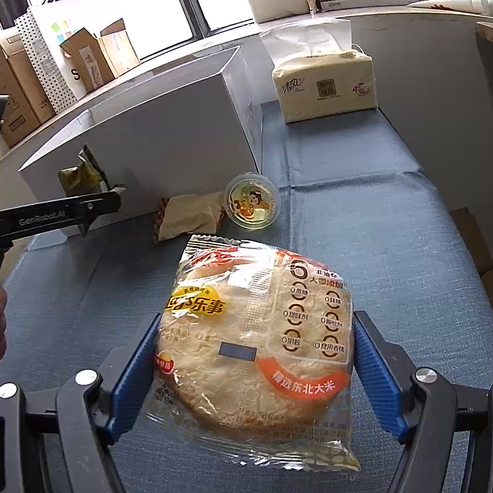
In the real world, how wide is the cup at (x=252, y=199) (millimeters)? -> 47 mm
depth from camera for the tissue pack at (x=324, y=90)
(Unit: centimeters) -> 34.9 cm
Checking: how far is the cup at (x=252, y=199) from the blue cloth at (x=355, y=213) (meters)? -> 0.086 m
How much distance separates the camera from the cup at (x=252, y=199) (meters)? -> 0.246 m
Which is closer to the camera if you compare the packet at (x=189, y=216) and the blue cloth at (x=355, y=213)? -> The blue cloth
